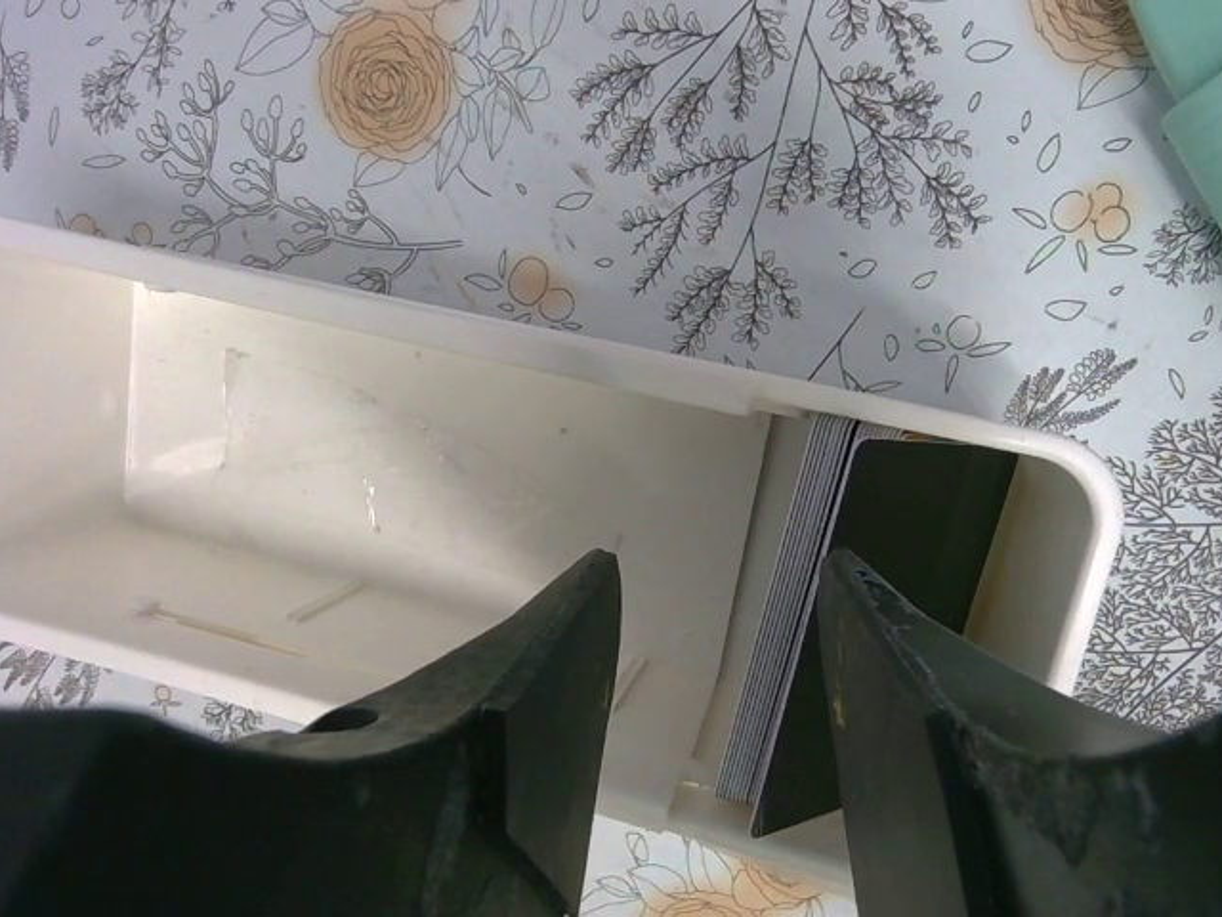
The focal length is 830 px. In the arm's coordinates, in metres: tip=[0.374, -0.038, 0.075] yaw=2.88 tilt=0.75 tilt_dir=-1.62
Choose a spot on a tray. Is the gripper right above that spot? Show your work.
Tray: at (193, 442)
Where the gripper would land: (768, 501)
Offset right in the picture ≈ -0.170 m
Offset up in the picture ≈ 0.012 m
Picture right, in the arm's axes = (cos(yaw), sin(yaw)) = (cos(2.88), sin(2.88)) = (-0.966, 0.259)
Picture up, in the arm's axes = (-sin(yaw), cos(yaw)) = (-0.259, -0.966)
Move = offset right × picture right + offset up × picture up = -0.170 × (-0.966, 0.259) + 0.012 × (-0.259, -0.966) = (0.161, -0.056) m
Goal = tip + move = (0.374, -0.038) + (0.161, -0.056) = (0.535, -0.094) m
Distance to move = √(0.161² + (-0.056)²) = 0.170 m
Lined up (within 0.02 m)? 0.170 ≥ 0.02, so no
